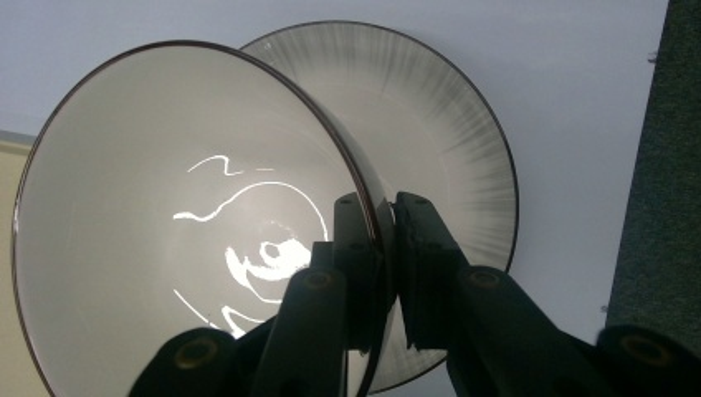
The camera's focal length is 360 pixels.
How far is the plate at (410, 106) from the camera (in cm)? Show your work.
Actual size ≈ 14.3 cm
Edge pixels: (316, 24), (516, 228)
Apparent size = √((516 − 316)² + (228 − 24)²) = 286 px
Distance = focal length × actual size / apparent size = 360 × 14.3 / 286 = 18.0 cm
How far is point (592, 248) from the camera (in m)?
0.18
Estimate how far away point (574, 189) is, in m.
0.18
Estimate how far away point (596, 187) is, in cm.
18.3
